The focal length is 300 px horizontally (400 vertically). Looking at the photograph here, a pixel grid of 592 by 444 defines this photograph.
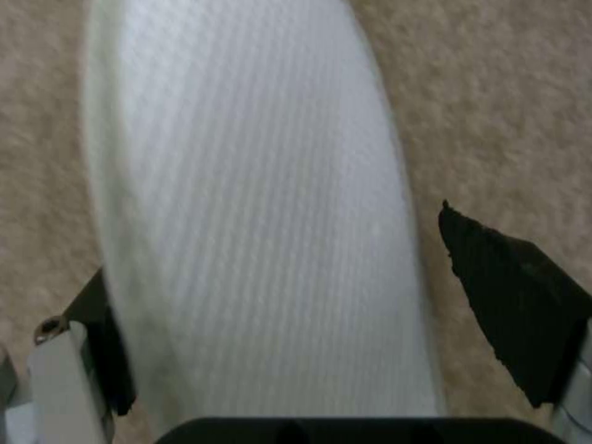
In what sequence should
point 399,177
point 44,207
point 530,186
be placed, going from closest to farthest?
1. point 44,207
2. point 399,177
3. point 530,186

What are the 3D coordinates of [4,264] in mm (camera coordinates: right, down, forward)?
(-101, 11, 102)

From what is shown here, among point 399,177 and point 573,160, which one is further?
point 573,160

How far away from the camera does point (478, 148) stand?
0.481 ft

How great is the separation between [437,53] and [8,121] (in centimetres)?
17.7

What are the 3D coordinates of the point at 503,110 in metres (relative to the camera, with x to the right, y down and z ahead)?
(0.105, -0.043, 0.151)

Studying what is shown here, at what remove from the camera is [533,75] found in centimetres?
15.6

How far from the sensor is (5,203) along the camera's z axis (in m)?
0.10

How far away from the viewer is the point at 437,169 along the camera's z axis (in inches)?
5.55

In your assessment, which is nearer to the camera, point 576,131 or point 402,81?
point 402,81

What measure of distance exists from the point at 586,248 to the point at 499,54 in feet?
0.30

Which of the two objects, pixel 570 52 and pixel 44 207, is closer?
pixel 44 207

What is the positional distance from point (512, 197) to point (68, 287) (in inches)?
7.77

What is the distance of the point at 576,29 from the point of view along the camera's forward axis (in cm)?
16.3

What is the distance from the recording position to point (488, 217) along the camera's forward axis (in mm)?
146

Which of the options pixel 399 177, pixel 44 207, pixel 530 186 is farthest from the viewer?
pixel 530 186

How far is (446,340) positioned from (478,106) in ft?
0.29

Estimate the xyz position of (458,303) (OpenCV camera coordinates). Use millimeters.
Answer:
(76, 28, 140)

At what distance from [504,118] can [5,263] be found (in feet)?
0.71

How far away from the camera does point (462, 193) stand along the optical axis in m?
0.14

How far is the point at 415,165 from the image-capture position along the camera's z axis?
139 millimetres

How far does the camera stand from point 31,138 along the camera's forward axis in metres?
0.11
